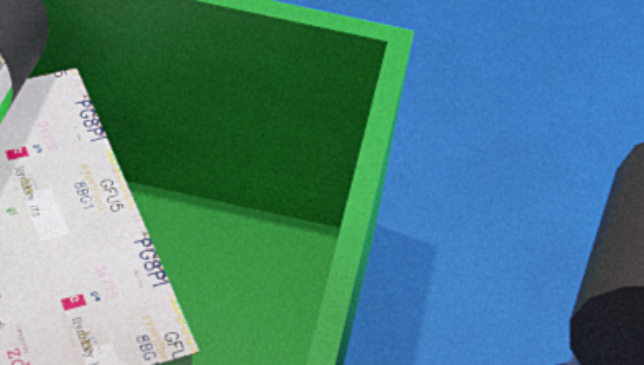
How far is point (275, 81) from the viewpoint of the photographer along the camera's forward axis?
22.92 inches

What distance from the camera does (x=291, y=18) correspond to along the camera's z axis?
0.56 metres

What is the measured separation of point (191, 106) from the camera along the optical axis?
60.3 cm

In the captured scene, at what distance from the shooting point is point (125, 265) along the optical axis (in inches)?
20.07

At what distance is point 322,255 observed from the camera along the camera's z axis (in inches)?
24.88

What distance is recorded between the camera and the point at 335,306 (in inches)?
18.56

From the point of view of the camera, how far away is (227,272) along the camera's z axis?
2.039 feet
